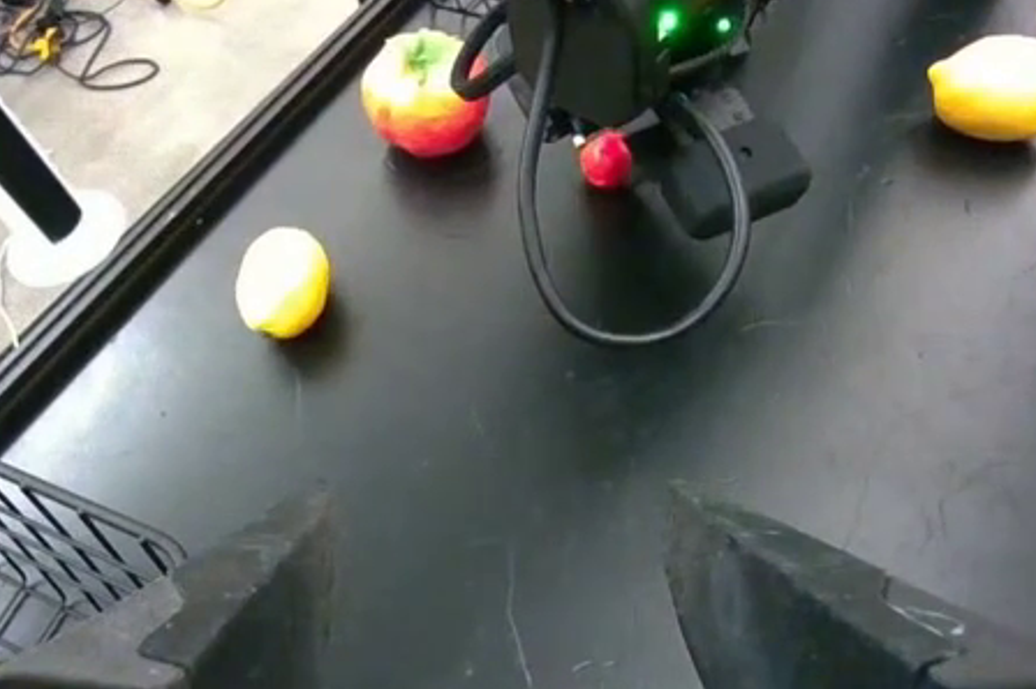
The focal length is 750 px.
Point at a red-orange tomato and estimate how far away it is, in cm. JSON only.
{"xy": [424, 119], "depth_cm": 45.3}
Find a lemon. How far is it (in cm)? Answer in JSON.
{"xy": [1011, 86], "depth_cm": 39.2}
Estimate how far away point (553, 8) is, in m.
0.25
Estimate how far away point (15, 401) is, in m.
0.44
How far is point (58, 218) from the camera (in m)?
1.70
